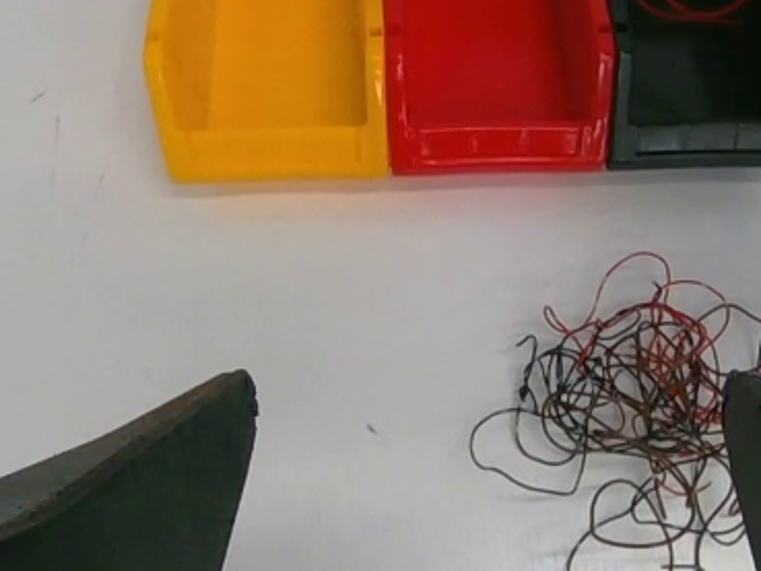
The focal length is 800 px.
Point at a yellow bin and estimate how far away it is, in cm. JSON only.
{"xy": [265, 56], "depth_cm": 49.0}
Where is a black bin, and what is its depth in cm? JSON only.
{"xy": [708, 93], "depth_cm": 49.6}
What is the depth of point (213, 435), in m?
0.12
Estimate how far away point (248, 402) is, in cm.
14.5
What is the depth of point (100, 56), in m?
0.49
